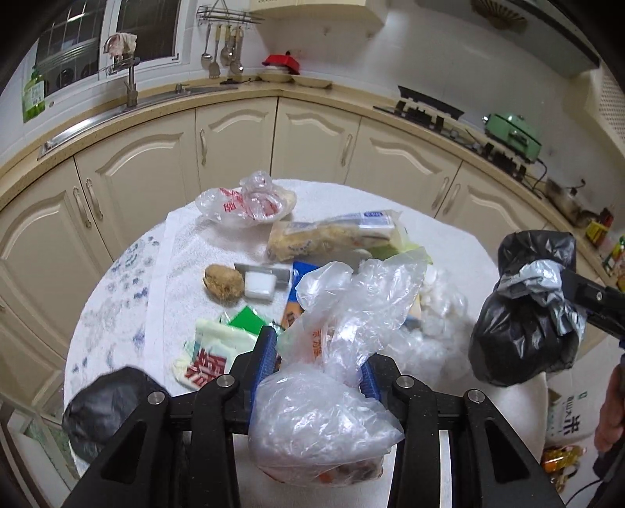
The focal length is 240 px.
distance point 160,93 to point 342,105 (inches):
32.8
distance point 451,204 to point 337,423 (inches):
36.5
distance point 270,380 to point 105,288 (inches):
10.1
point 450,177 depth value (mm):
739
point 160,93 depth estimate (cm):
75.0
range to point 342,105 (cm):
77.0
